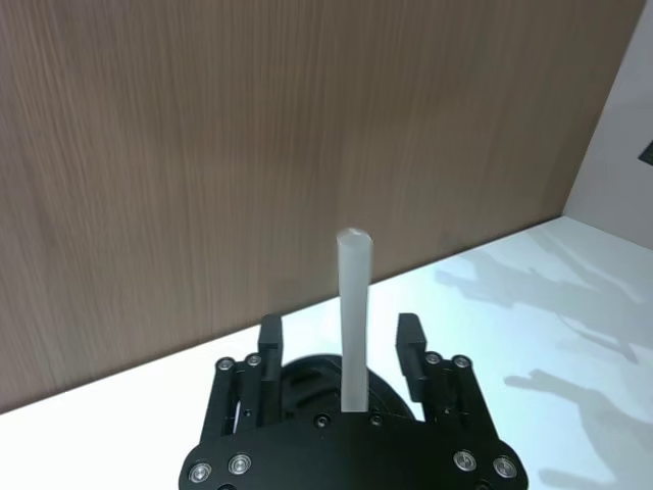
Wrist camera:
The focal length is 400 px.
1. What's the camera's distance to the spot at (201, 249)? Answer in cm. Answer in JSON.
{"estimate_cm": 32.5}
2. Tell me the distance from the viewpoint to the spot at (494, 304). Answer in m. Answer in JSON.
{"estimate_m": 0.469}
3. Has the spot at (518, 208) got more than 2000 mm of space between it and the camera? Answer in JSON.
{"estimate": false}
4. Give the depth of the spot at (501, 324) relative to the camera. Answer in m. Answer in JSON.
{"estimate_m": 0.437}
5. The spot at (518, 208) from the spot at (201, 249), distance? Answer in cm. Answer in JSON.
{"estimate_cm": 50.4}
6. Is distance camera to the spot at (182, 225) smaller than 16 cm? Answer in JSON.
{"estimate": false}
